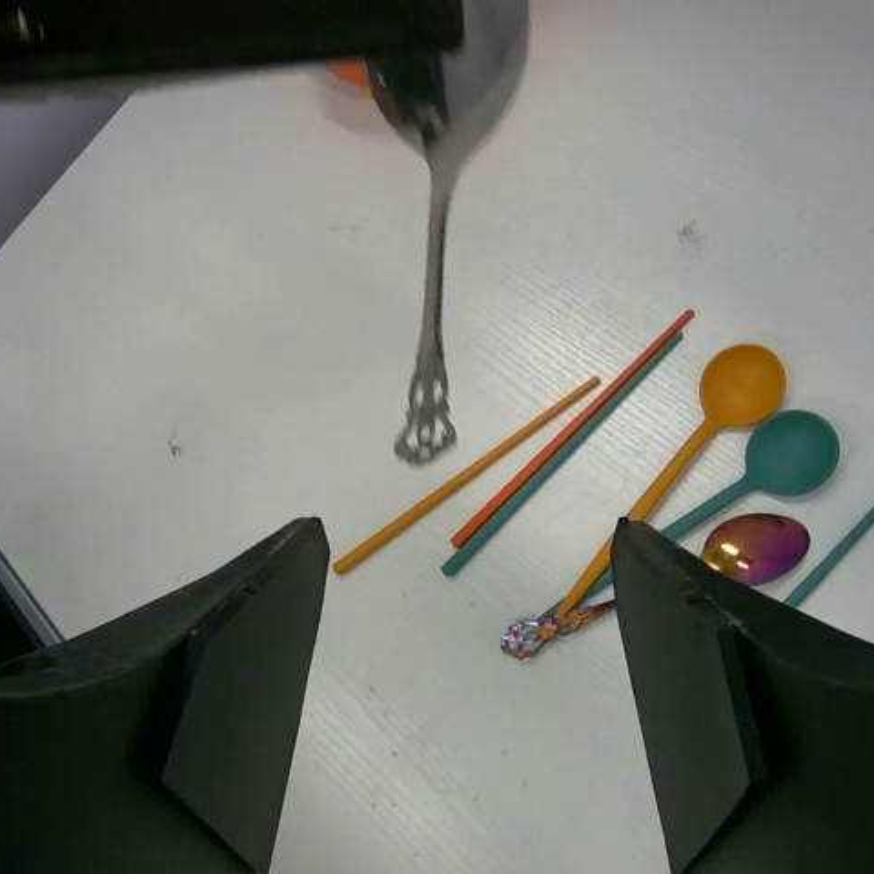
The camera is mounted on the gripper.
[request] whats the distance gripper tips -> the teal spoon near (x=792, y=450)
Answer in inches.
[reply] 10.2 in.
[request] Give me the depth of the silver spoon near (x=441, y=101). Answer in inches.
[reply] 5.3 in.
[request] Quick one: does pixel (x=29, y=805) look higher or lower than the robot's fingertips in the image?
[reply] Lower.
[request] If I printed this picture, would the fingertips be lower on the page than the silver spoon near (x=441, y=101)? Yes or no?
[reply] Yes.
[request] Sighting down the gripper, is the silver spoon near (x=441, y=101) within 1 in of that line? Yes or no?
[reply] No.
